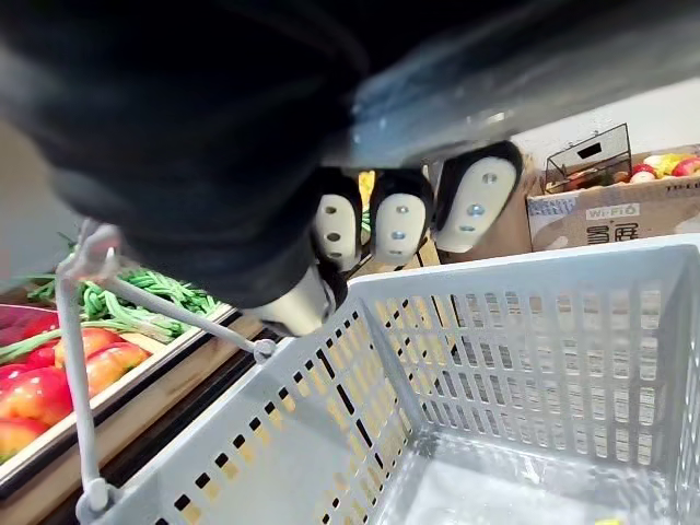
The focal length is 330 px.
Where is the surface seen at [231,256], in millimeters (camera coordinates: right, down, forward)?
(-23, -4, 69)

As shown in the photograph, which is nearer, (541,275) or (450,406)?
(541,275)

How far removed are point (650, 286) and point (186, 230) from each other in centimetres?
24.6

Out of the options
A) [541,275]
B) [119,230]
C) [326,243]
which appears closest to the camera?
[119,230]

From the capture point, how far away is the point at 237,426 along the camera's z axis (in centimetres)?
21.6

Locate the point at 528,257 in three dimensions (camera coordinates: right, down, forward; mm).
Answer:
(127, -12, 224)

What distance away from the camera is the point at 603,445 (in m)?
0.27

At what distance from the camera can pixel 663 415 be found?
22.4 cm

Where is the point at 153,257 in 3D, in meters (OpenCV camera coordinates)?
(-0.039, -0.004, 0.068)

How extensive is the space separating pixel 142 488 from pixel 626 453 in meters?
0.34

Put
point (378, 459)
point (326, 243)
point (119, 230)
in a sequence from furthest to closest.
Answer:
point (378, 459), point (326, 243), point (119, 230)

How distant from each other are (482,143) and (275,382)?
8.78 inches

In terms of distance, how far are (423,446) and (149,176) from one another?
383mm

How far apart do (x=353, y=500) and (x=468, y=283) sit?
0.22 m

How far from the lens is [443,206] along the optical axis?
9.1 centimetres

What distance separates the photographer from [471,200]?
0.09m

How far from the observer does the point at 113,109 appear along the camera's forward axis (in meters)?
0.04

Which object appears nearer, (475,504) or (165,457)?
(165,457)

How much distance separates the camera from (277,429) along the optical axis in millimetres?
240

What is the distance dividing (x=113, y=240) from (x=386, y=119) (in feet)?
0.37

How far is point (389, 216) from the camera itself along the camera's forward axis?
0.289ft

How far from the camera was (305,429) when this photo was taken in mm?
260

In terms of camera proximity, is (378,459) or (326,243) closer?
(326,243)
